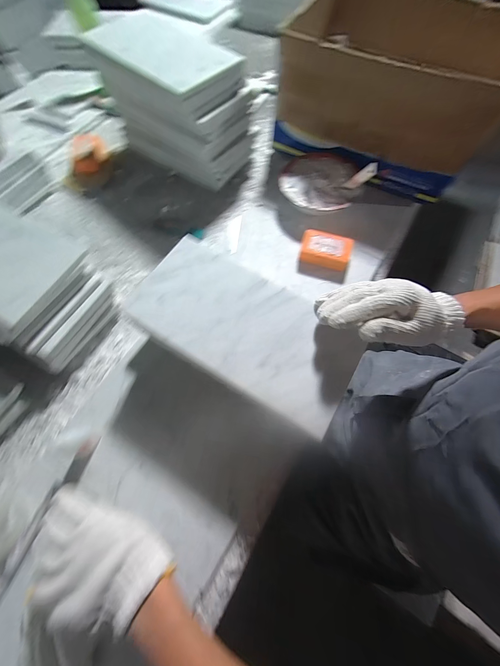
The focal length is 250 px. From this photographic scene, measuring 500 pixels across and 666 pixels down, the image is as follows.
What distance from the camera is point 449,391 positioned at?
0.796ft

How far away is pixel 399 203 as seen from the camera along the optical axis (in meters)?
0.557

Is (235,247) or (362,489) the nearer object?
(362,489)

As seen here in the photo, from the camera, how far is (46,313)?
1.242ft

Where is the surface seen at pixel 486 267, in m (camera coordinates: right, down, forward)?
(1.212, -0.333, 1.269)

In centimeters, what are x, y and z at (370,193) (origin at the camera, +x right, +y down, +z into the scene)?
(26.8, -31.0, 55.0)

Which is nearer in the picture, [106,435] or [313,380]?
[313,380]

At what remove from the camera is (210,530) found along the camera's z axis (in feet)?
1.116

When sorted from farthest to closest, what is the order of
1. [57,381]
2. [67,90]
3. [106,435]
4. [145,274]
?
[67,90]
[145,274]
[57,381]
[106,435]

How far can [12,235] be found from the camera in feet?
1.286

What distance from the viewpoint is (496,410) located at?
184mm

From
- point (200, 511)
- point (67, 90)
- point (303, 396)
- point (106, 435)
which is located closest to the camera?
point (303, 396)

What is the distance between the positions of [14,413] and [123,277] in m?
0.292

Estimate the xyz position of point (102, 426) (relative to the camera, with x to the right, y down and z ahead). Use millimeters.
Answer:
(-233, 148, 393)

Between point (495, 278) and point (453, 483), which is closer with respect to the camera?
point (453, 483)

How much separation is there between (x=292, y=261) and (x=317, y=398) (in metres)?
0.305

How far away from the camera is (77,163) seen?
62.3 cm

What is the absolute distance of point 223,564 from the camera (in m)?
0.337

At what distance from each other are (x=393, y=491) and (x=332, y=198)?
1.706 ft

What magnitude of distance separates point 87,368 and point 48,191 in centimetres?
48.1

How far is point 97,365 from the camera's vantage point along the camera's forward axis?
1.443ft

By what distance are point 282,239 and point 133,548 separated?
0.533 metres

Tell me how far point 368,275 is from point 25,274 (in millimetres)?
590
